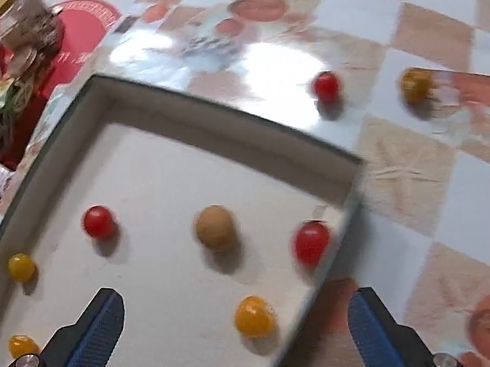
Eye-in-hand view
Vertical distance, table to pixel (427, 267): 0 millimetres
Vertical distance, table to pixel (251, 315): 22 millimetres
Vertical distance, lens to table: 192 millimetres
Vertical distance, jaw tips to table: 62 millimetres
